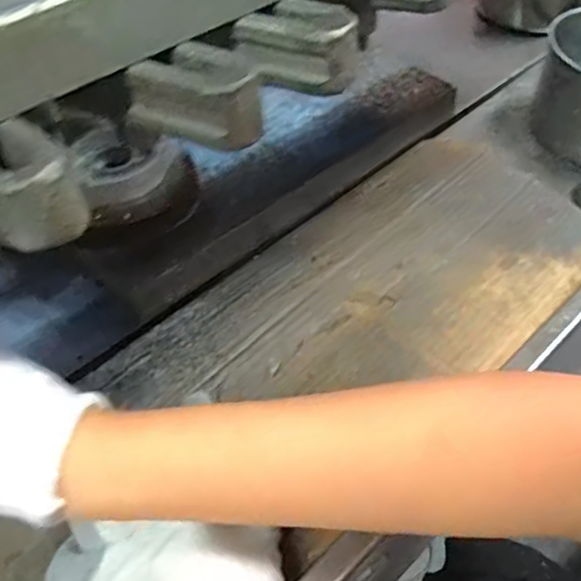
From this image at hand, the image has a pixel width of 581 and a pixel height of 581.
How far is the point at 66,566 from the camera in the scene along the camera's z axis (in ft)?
0.969

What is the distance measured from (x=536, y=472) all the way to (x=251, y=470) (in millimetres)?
122

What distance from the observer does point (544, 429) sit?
0.823 feet

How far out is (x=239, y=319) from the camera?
42.3 cm

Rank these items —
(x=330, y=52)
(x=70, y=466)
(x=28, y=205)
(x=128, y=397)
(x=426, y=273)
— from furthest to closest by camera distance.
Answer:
(x=426, y=273)
(x=128, y=397)
(x=330, y=52)
(x=70, y=466)
(x=28, y=205)

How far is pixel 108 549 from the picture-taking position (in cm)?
28.7

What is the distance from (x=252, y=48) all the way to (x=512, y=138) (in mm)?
381

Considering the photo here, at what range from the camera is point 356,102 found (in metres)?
0.549

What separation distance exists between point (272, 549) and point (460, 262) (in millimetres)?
248

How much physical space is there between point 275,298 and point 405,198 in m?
0.139

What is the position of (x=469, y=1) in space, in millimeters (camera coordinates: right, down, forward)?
(220, -349, 765)

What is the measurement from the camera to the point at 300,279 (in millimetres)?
443

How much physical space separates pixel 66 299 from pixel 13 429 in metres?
0.261

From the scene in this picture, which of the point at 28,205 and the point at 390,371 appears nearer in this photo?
the point at 28,205

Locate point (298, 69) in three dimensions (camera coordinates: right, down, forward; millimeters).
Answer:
(5, -96, 282)

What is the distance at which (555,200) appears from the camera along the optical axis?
480mm

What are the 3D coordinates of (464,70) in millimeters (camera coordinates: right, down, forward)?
(209, -258, 735)

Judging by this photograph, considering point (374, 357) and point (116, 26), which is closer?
point (116, 26)

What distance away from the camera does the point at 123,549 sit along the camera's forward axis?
28.2cm

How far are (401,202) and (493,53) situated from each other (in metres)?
0.354

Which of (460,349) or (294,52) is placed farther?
(460,349)

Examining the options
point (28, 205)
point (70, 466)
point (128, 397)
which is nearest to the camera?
point (28, 205)

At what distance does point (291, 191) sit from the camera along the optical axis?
1.593 feet
